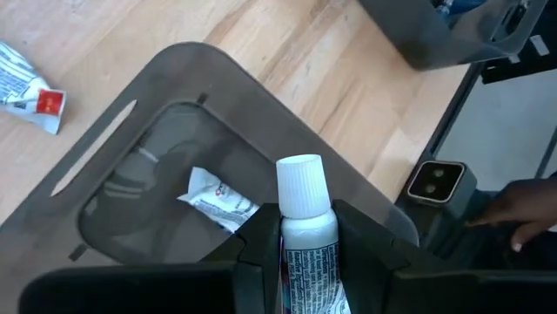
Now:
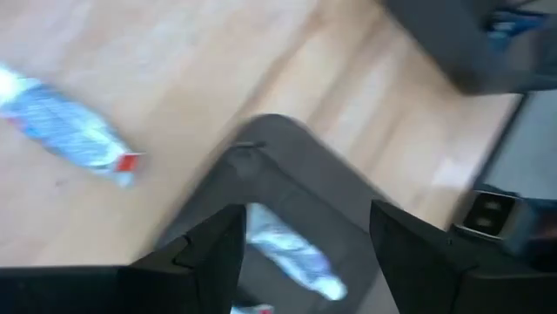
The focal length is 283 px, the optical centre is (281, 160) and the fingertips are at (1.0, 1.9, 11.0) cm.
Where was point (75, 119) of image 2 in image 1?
out of view
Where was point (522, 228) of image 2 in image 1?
[466, 193]
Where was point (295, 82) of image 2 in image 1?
[246, 38]
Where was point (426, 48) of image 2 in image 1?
[374, 18]
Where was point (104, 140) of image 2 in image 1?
[20, 76]
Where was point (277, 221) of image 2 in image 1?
[218, 182]
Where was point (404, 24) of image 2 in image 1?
out of view
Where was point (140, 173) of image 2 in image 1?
[67, 119]
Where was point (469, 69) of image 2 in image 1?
[418, 42]
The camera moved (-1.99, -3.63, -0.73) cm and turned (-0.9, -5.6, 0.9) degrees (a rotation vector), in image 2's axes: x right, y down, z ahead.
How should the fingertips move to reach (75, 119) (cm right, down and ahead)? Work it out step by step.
In image 1: out of view, so can't triangulate
Depth by eye ≈ 17.2 cm
Right of the camera ≈ -12.7 cm
Down from the camera ≈ -2.5 cm
From the fingertips = (right, down, depth) − fingertips = (-12.7, -2.5, 17.2) − (1.0, 1.9, 11.0) = (-13.7, -4.4, 6.2) cm
If I closed now, would that point be between the fingertips? no
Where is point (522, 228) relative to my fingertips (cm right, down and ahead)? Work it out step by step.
In image 1: (466, 193)
Lens distortion: small
With the camera's turn undone = (466, 193) rotated by (0.9, 5.6, -0.9) degrees = (508, 187)
Shift in y = 187 − 228 = -41 px
Pixels from centre = 187 − 160 = 27 px
Depth = (focal length × move down − pixels from centre × move ahead) / shift = (283 × (-3.63) − 27 × (-0.73)) / (-41) = (-1027.29 − (-19.71)) / (-41) = -1007.58 / (-41) = 24.6 cm
Right of the camera ≈ 21.3 cm
Down from the camera ≈ 6.0 cm
From the fingertips = (right, down, depth) − fingertips = (21.3, 6.0, 24.6) − (1.0, 1.9, 11.0) = (20.3, 4.1, 13.6) cm
If I closed now, would that point be between the fingertips? no
